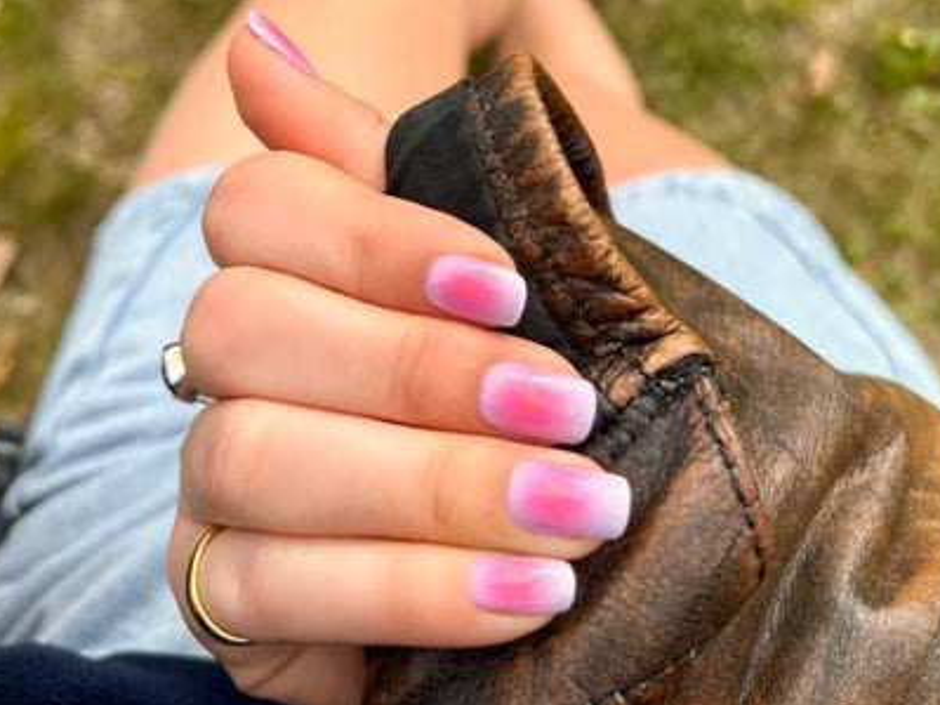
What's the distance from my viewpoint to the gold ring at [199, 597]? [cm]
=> About 23.0 cm.
